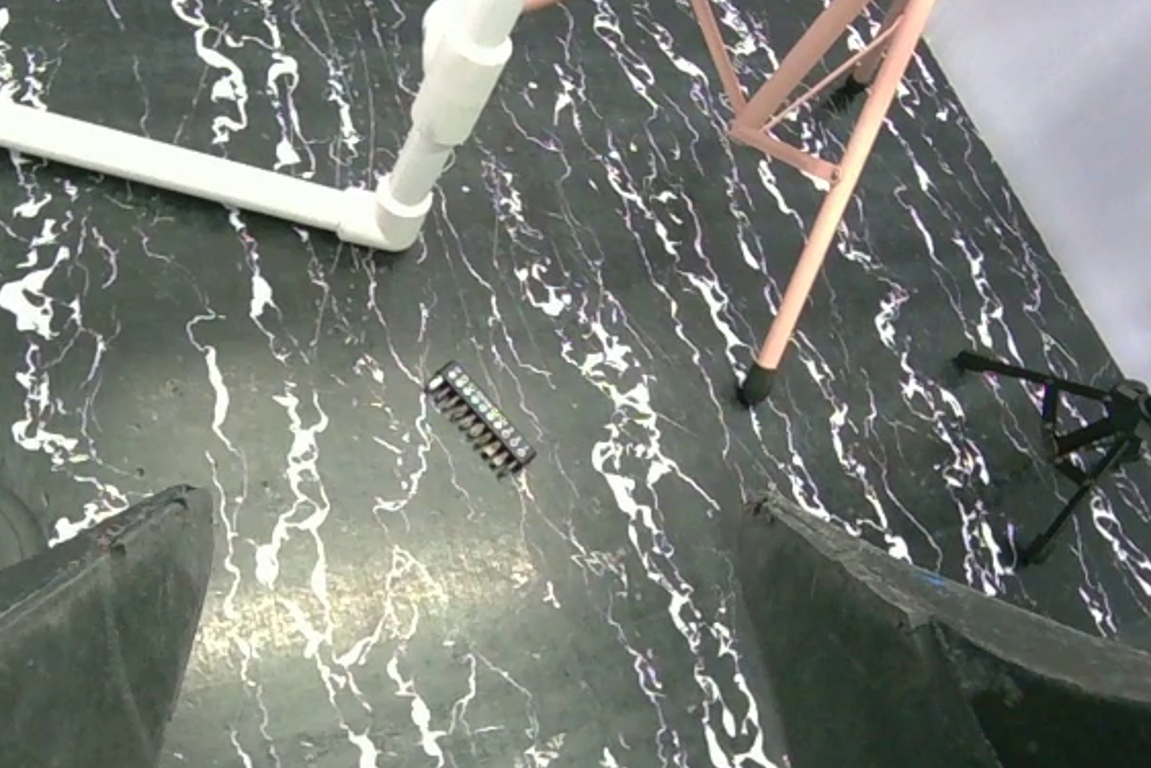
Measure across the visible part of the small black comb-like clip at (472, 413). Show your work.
Physical size ≈ 7.8 cm
Opposite edges: (435, 373), (522, 468)
Apparent size = sqrt((522 - 435)^2 + (468 - 373)^2) = 129 px
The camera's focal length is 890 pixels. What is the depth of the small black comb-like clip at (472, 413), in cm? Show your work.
Distance = focal length * physical size / apparent size = 890 * 7.8 / 129 = 53.8 cm
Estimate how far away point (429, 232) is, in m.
0.587
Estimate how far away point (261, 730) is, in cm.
42.9
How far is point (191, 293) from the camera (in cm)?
51.3
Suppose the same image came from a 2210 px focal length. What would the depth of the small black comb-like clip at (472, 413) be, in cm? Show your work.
Distance = focal length * physical size / apparent size = 2210 * 7.8 / 129 = 133.6 cm
